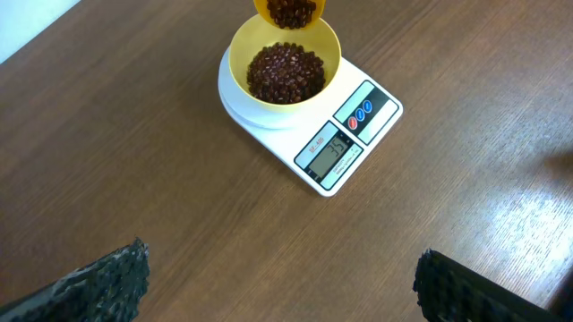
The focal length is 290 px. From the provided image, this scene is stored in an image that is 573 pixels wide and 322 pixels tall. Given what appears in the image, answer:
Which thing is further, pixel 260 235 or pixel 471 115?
pixel 471 115

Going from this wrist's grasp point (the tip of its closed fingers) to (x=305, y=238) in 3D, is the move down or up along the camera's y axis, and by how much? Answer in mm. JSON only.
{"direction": "down", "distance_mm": 56}

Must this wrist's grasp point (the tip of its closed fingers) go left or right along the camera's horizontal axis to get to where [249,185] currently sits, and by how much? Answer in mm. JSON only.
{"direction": "left", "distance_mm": 46}

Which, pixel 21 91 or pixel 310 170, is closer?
pixel 310 170

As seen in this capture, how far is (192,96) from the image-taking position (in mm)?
395

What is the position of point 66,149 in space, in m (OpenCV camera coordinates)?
(-0.293, -0.016, 0.382)

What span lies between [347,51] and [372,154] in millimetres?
151

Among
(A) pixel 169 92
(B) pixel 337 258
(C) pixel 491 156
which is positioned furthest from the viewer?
(A) pixel 169 92

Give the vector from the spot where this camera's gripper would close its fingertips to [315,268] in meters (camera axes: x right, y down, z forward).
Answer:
(0.033, 0.088, 0.235)

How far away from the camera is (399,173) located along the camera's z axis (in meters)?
0.354

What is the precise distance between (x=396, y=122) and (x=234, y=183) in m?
0.219

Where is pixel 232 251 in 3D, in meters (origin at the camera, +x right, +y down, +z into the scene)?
(-0.064, 0.105, 0.338)

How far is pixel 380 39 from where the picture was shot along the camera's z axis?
0.405 metres

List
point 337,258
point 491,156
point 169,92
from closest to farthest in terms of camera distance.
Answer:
point 337,258
point 491,156
point 169,92

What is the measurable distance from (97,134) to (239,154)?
0.197 m

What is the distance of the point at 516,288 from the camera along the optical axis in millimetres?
316

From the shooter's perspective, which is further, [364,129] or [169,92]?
[169,92]

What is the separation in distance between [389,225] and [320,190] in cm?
9.1

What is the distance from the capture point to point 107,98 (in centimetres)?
40.0

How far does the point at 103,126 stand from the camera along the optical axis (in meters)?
0.389

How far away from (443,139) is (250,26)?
0.270 m

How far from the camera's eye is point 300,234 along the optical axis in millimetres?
340

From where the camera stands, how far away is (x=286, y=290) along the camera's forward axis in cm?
32.5

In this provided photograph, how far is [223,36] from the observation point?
41.8cm

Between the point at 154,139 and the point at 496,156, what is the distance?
1.422 feet

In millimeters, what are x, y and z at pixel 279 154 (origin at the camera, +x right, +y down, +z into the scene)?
(-9, -9, 344)

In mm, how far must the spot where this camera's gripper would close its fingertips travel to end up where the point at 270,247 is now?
252
